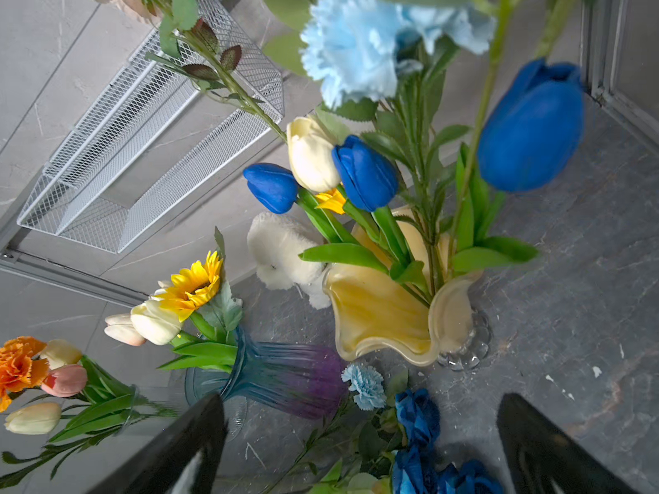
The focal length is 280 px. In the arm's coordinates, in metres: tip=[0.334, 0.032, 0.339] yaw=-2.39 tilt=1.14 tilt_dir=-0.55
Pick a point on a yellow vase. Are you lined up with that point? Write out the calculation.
Yellow vase: pixel (379, 316)
Going straight down, the gripper lands at: (511, 438)
Gap right in the image ≈ -0.072 m
Gap up in the image ≈ 0.092 m
Image right, in the arm's axes = (cos(yaw), sin(yaw)) = (cos(-2.39), sin(-2.39)) = (-0.731, -0.683)
Image up, in the arm's axes = (-sin(yaw), cos(yaw)) = (0.683, -0.731)
Move = gap right × image right + gap up × image up = -0.072 × (-0.731, -0.683) + 0.092 × (0.683, -0.731) = (0.115, -0.018) m
Target = tip + move = (0.334, 0.032) + (0.115, -0.018) = (0.449, 0.014) m
Length of the move = √(0.115² + (-0.018)²) = 0.116 m
Lined up (within 0.02 m)? 0.116 ≥ 0.02, so no
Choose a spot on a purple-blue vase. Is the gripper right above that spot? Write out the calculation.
Purple-blue vase: pixel (283, 375)
Going straight down, the gripper lands at: (511, 438)
Gap right in the image ≈ -0.247 m
Gap up in the image ≈ 0.065 m
Image right, in the arm's axes = (cos(yaw), sin(yaw)) = (cos(-2.39), sin(-2.39)) = (-0.731, -0.683)
Image up, in the arm's axes = (-sin(yaw), cos(yaw)) = (0.683, -0.731)
Move = gap right × image right + gap up × image up = -0.247 × (-0.731, -0.683) + 0.065 × (0.683, -0.731) = (0.225, 0.121) m
Target = tip + move = (0.334, 0.032) + (0.225, 0.121) = (0.559, 0.153) m
Length of the move = √(0.225² + 0.121²) = 0.255 m
Lined up (within 0.02 m)? 0.255 ≥ 0.02, so no
